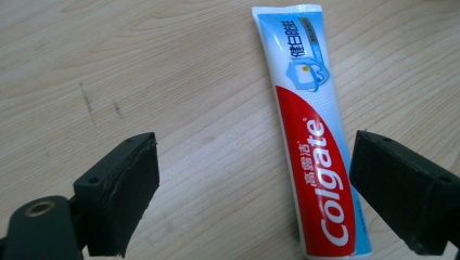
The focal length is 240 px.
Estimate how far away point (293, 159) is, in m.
0.147
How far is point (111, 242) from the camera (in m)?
0.066
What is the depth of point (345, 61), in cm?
18.9
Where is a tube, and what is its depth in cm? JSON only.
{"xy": [311, 146], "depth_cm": 14.2}
